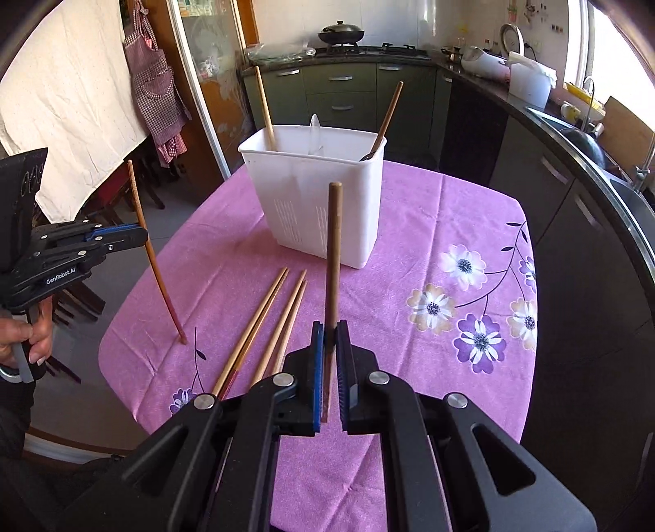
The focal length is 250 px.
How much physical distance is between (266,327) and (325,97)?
5.385ft

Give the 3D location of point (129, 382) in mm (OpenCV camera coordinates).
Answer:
(-270, 155, 245)

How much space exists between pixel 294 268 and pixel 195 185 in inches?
57.46

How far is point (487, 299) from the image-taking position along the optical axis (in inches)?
10.59

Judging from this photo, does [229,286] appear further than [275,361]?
Yes

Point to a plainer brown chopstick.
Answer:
(334, 246)

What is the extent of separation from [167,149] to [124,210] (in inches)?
51.96

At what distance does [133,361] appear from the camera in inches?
10.37

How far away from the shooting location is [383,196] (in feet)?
1.297

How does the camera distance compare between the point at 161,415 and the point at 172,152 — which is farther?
the point at 172,152

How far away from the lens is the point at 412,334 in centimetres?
26.0

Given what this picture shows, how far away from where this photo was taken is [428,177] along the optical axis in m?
0.420

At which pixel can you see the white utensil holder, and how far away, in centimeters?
(311,197), 24.2 centimeters

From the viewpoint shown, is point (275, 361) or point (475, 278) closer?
point (275, 361)

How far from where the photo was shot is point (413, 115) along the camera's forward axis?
1.431 metres

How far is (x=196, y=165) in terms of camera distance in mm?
1266

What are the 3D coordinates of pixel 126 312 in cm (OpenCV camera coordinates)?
(-32.3, 6.9, 31.3)

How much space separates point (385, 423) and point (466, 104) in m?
1.370

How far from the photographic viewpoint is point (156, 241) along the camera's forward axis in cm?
148.2
